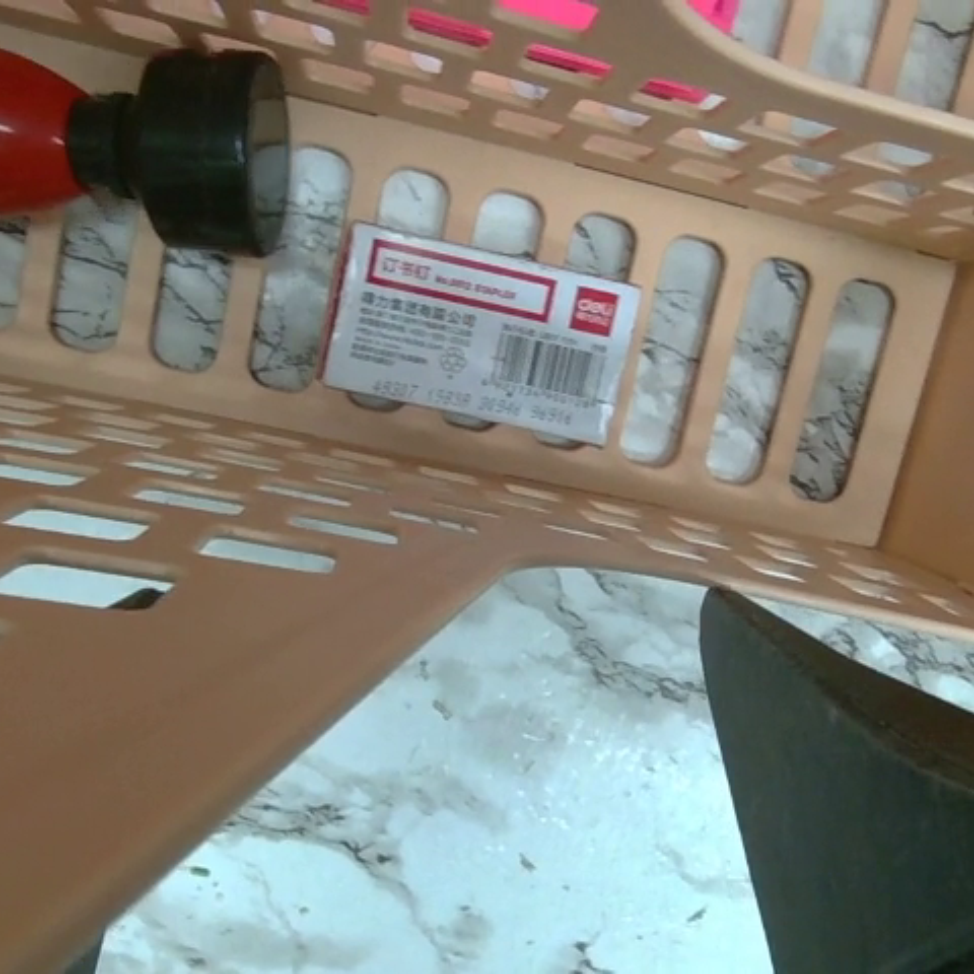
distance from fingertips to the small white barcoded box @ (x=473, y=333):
8.8 cm
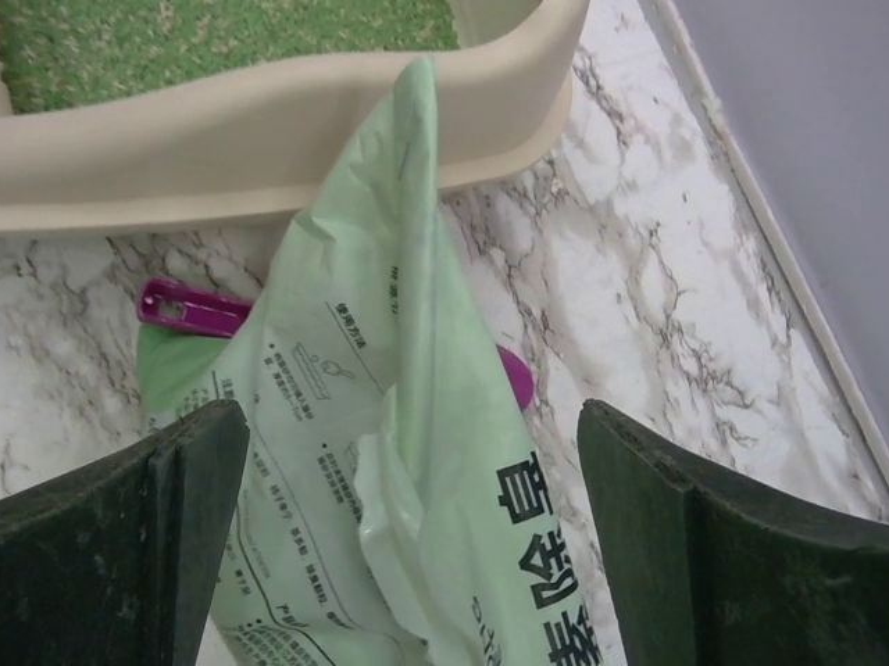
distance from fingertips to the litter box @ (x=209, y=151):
16.1 cm
